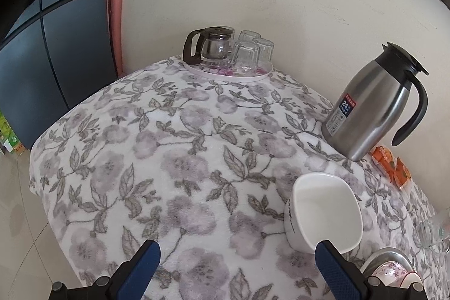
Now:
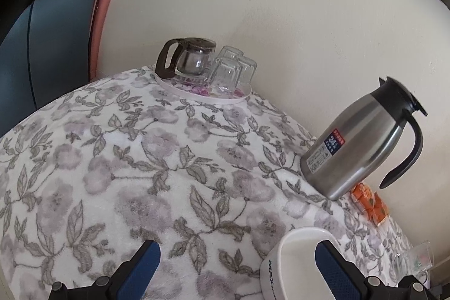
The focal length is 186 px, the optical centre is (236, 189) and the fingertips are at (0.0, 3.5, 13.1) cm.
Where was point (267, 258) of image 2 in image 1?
[288, 202]
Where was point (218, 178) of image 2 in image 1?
[246, 139]
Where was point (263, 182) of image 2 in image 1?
[285, 142]
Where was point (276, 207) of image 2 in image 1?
[298, 162]
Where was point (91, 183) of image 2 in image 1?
[140, 151]
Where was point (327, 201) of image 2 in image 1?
[347, 160]
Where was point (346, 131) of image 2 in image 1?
[357, 95]
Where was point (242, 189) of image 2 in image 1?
[267, 147]
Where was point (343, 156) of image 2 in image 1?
[356, 118]
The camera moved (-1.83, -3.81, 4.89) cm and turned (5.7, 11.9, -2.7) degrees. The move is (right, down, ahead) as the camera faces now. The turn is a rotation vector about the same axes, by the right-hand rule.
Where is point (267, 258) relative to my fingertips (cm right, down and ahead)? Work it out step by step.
Match in image 1: (288, 202)
Lens distortion: too large to triangulate
Estimated depth ≈ 19.2 cm
Right of the camera ≈ 3.4 cm
Down from the camera ≈ 7.6 cm
Offset = (right, down, depth) - fingertips = (3.4, 7.6, 19.2) - (0.0, 3.5, 13.1) = (3.4, 4.1, 6.1) cm
Would closing now pinch that exact spot? no
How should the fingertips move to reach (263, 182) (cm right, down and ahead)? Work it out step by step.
Match in image 1: (285, 142)
Lens distortion: too large to triangulate
Estimated depth ≈ 28.8 cm
Right of the camera ≈ 4.2 cm
Down from the camera ≈ -0.9 cm
Offset = (right, down, depth) - fingertips = (4.2, -0.9, 28.8) - (0.0, 3.5, 13.1) = (4.2, -4.4, 15.7) cm
Would closing now pinch that exact spot? no
